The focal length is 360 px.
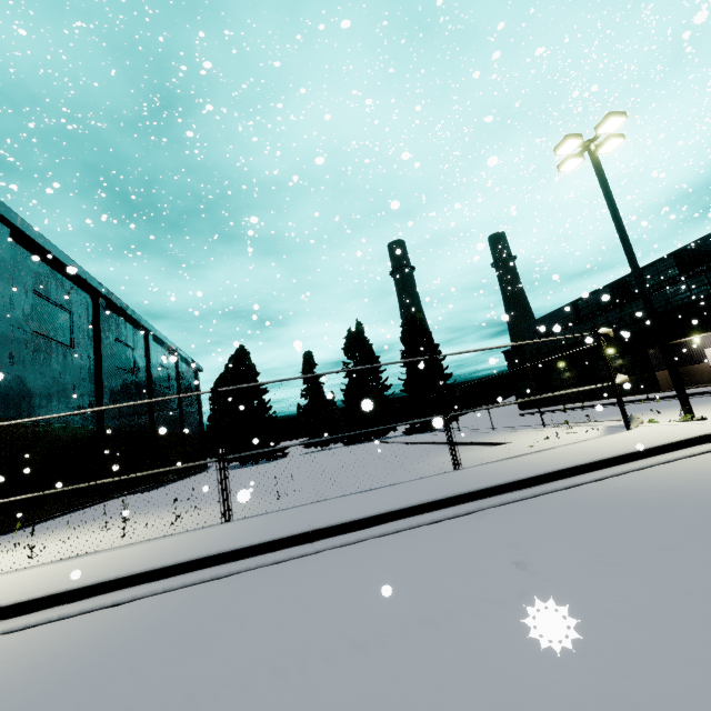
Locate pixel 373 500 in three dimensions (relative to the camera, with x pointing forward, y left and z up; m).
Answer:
(7.23, -0.37, -2.95)

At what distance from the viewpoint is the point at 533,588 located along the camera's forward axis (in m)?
3.30

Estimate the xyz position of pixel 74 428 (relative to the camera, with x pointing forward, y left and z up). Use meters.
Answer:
(22.81, 18.00, -4.67)

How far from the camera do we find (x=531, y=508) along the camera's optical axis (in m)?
5.67

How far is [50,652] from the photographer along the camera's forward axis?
3855 millimetres

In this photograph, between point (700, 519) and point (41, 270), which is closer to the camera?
point (700, 519)

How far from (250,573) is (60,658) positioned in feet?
6.92

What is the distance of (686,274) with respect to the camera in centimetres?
2455

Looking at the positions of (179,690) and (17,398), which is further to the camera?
(17,398)

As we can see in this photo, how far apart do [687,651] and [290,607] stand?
132 inches

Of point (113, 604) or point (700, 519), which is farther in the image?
point (113, 604)

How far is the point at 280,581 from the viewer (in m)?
4.62

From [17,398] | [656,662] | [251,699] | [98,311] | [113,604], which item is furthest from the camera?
[98,311]

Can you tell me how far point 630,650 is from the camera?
2.34 meters

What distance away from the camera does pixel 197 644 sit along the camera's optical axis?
11.2 feet

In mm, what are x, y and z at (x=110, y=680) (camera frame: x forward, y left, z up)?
(3131, 2157, -2862)

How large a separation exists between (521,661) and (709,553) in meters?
2.36

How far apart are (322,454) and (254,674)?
28210 mm

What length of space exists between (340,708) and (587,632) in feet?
5.99

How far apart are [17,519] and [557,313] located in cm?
8468

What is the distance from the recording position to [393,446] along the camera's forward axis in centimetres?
2462

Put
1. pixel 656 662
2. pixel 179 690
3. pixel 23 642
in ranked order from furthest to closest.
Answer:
pixel 23 642 > pixel 179 690 > pixel 656 662

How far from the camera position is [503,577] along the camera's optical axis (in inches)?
143
